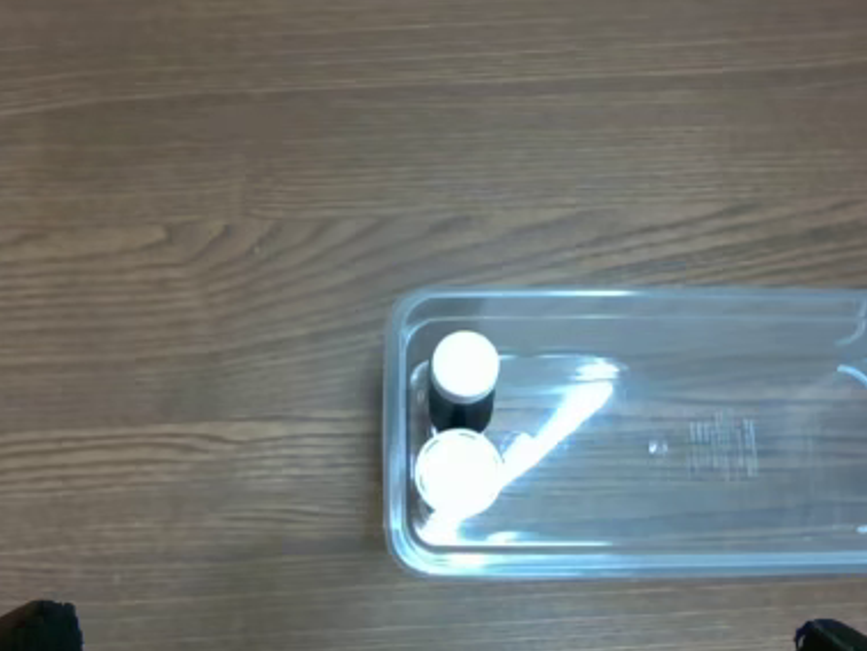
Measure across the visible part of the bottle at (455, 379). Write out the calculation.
True size ≈ 2.8 cm
Edges: (431, 378), (495, 383)
Size in the image = √((495 − 431)² + (383 − 378)²) = 64 px
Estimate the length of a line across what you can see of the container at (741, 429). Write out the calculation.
True size ≈ 13.7 cm
Edges: (725, 289), (725, 574)
Size in the image = 574 − 289 = 285 px
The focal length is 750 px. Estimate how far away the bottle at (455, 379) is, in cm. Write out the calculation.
Depth = focal length × true size ÷ size in the image = 750 × 2.8 ÷ 64 = 32.8 cm
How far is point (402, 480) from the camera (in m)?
0.329
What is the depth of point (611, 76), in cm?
49.1
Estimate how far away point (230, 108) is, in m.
0.471
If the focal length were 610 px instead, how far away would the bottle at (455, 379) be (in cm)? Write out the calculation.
Depth = focal length × true size ÷ size in the image = 610 × 2.8 ÷ 64 = 26.7 cm
